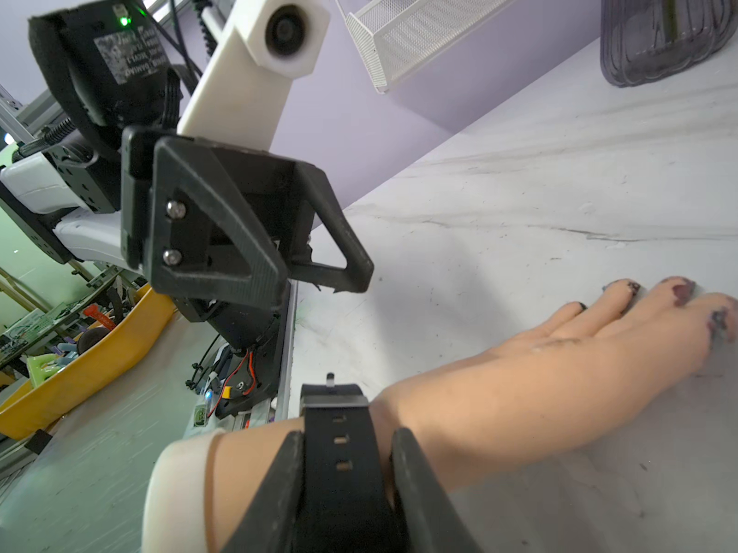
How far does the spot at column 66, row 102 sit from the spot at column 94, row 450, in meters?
0.42 meters.
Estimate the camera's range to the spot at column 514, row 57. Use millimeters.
569 millimeters.
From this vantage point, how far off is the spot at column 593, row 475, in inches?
6 inches.
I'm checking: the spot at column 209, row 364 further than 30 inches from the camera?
No.
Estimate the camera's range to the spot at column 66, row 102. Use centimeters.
16 centimeters.
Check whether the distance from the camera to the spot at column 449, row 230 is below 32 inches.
Yes.
